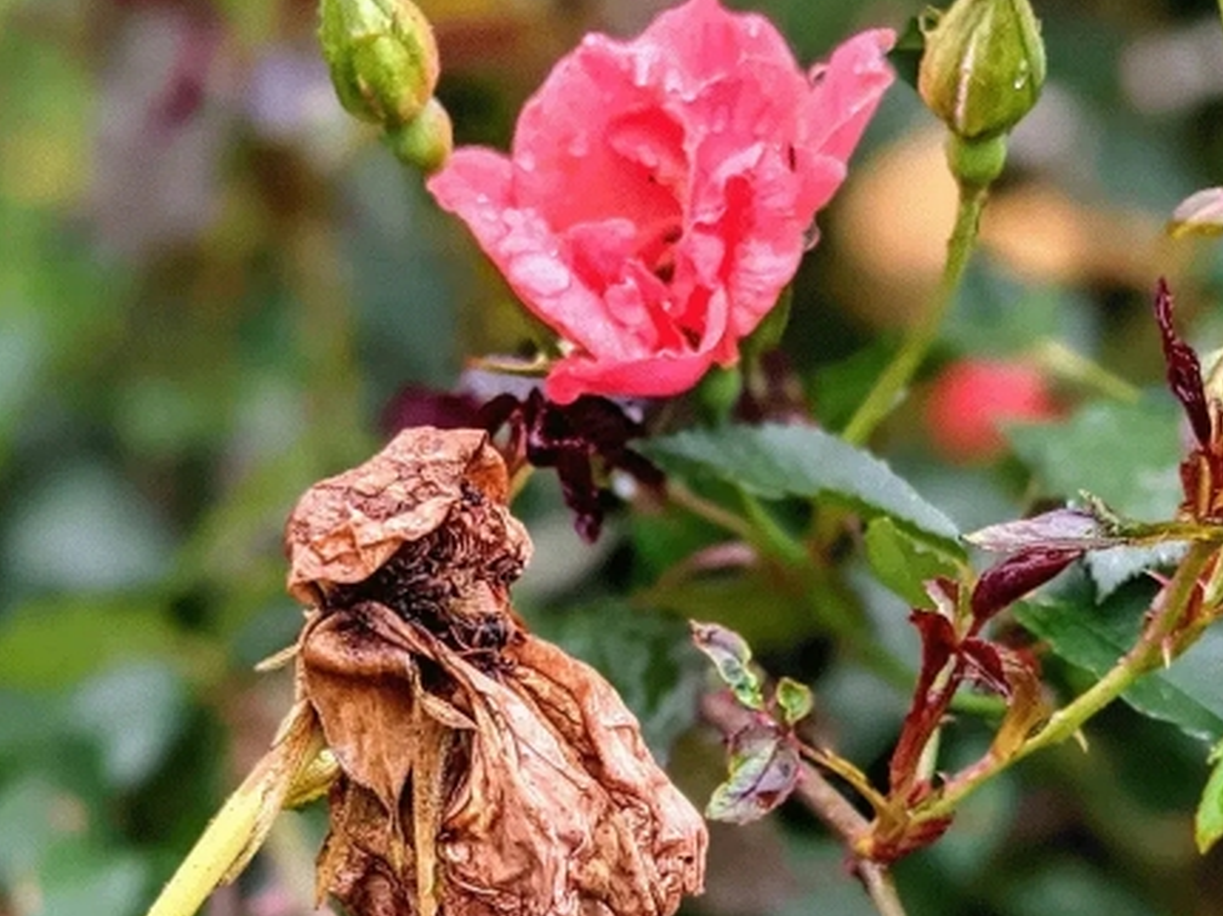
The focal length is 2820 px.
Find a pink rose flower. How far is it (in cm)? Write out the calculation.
Pixel: (664, 192)
Edge pixels: (533, 311), (885, 32)
Size in the image = sqrt((885 - 533)^2 + (311 - 32)^2) = 449 px
Real size: about 4.6 cm
Depth = focal length * real size / size in the image = 2820 * 4.6 / 449 = 28.9 cm
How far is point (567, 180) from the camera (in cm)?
29.3
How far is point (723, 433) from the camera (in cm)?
31.2
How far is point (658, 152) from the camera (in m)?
0.291
